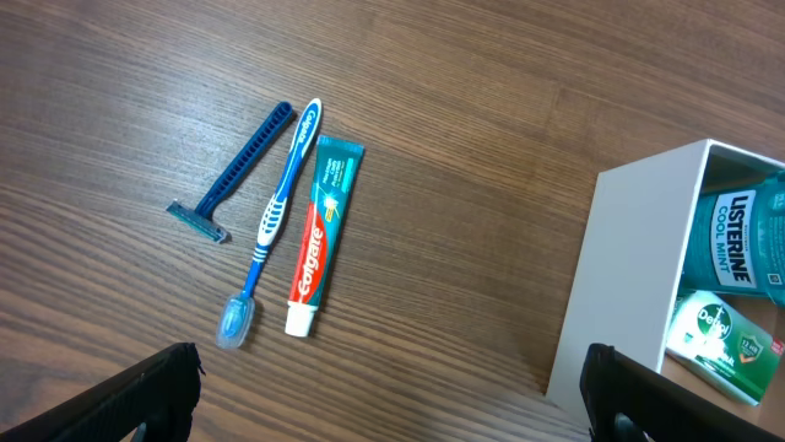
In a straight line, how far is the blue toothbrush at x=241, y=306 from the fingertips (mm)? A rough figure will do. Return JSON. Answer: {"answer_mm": 207}
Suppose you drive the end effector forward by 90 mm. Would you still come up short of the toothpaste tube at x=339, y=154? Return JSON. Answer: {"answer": true}
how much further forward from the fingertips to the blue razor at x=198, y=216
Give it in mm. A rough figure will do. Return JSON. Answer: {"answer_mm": 180}
